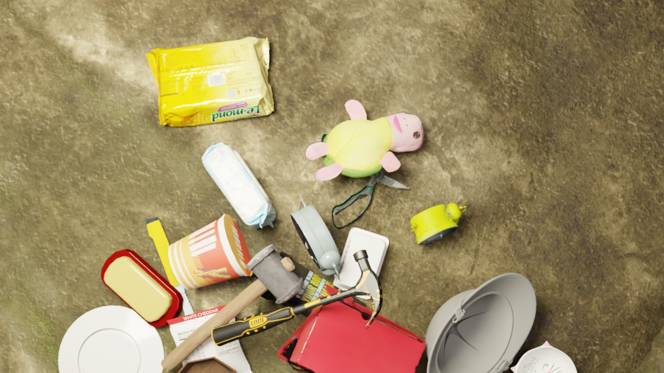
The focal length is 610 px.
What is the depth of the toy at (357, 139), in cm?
117.0
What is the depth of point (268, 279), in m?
1.083
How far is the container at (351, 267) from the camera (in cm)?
118.1
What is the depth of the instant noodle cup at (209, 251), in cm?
115.8
